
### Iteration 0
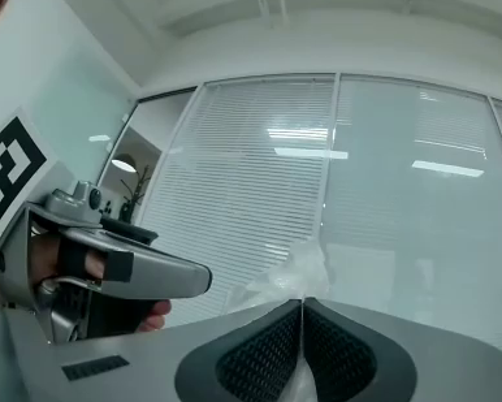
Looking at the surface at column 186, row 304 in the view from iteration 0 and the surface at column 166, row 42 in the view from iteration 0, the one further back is the surface at column 166, row 42 in the view from iteration 0.

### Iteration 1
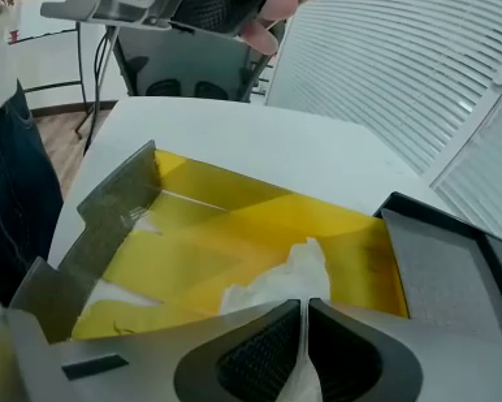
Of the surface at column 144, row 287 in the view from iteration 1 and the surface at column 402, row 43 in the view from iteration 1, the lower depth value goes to the surface at column 144, row 287 in the view from iteration 1.
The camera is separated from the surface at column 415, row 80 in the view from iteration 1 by 33 cm.
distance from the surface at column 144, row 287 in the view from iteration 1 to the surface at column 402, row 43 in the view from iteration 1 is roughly 71 cm
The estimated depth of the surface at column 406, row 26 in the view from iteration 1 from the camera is 31 cm.
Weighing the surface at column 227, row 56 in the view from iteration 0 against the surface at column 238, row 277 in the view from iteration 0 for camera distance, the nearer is the surface at column 238, row 277 in the view from iteration 0.
